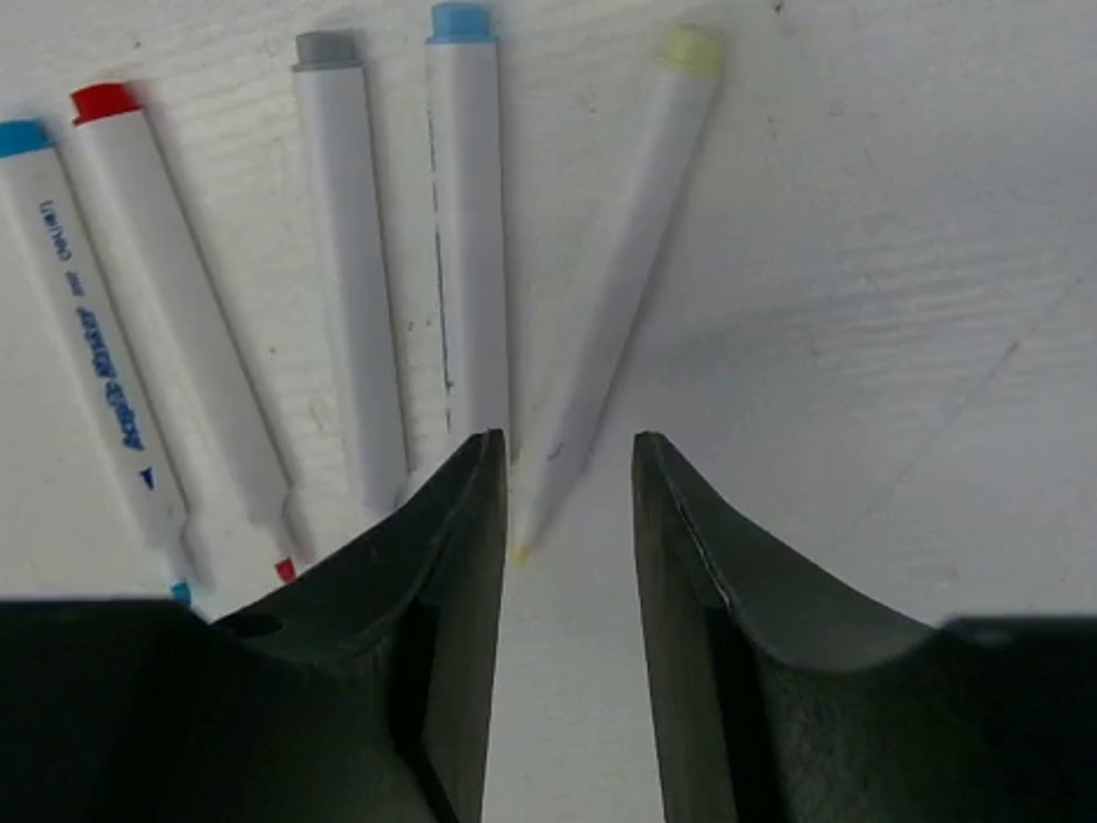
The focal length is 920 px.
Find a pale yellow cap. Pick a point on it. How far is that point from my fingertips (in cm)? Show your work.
Where the fingertips would meet: pixel (566, 409), depth ≈ 14.9 cm
Pale yellow cap: pixel (688, 50), depth ≈ 16.4 cm
Forward = object depth − fingertip depth = 16.4 − 14.9 = 1.5 cm
Right of the fingertips ≈ 2.2 cm
Down from the fingertips ≈ -6.2 cm
Straight-line distance = √(forward² + right² + down²) = √(1.5² + 2.2² + (-6.2)²) = 6.7 cm
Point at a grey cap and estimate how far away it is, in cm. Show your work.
Position in the image: (320, 50)
Opposite edges: (296, 50), (357, 50)
Apparent size = 357 − 296 = 61 px
Actual size ≈ 1.1 cm
Distance from the camera = focal length × actual size / apparent size = 920 × 1.1 / 61 = 16.6 cm
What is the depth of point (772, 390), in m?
0.181
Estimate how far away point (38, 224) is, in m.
0.185
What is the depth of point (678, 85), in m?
0.166
